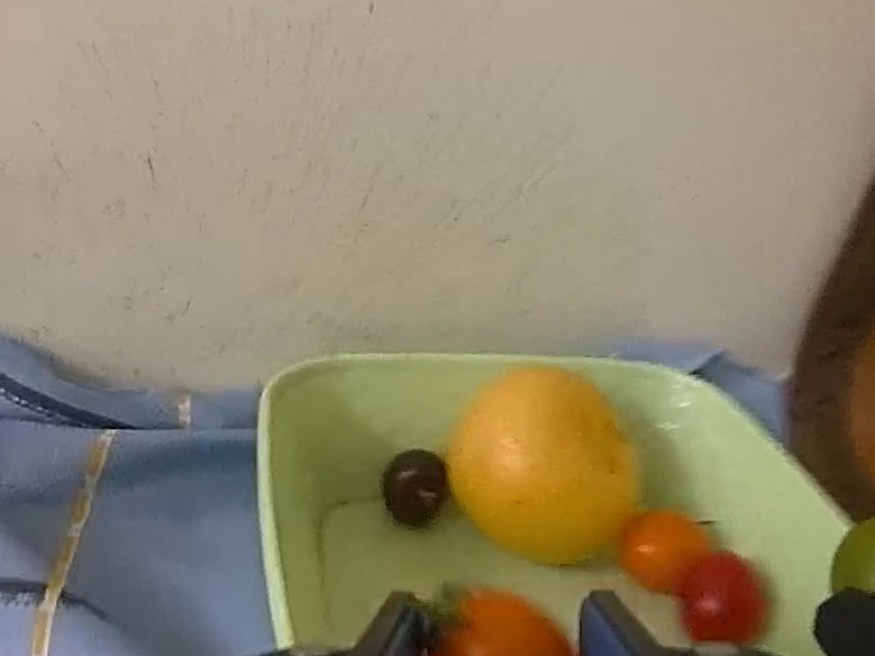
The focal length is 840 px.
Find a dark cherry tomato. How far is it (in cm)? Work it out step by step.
Position in the image: (413, 486)
Endpoints: (406, 449), (424, 528)
Span in pixels = sqrt((424 - 406)^2 + (528 - 449)^2) = 81 px
Actual span ≈ 2.7 cm
Distance from the camera = focal length * actual span / span in pixels = 840 * 2.7 / 81 = 28.0 cm
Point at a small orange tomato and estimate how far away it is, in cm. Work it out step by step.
Position in the image: (664, 548)
Endpoints: (634, 581), (688, 516)
Span in pixels = sqrt((688 - 634)^2 + (581 - 516)^2) = 85 px
Actual span ≈ 2.8 cm
Distance from the camera = focal length * actual span / span in pixels = 840 * 2.8 / 85 = 27.7 cm
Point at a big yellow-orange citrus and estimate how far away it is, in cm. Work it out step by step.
Position in the image: (543, 464)
Endpoints: (538, 364), (548, 563)
Span in pixels = sqrt((548 - 538)^2 + (563 - 364)^2) = 199 px
Actual span ≈ 6.3 cm
Distance from the camera = focal length * actual span / span in pixels = 840 * 6.3 / 199 = 26.6 cm
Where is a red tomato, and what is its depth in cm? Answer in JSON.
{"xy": [722, 597], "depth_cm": 25.1}
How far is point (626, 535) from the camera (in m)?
0.272
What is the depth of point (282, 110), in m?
0.245
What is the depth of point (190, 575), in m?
0.239
